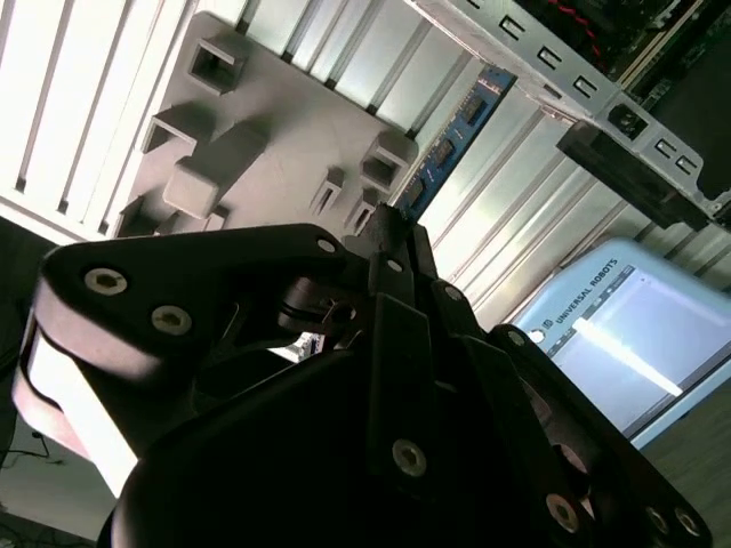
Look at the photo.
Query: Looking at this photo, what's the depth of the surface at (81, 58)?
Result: About 36.3 centimetres from the camera.
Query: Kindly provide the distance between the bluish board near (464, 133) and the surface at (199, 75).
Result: Around 25.1 centimetres.
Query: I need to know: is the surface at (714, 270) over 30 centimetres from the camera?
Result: Yes
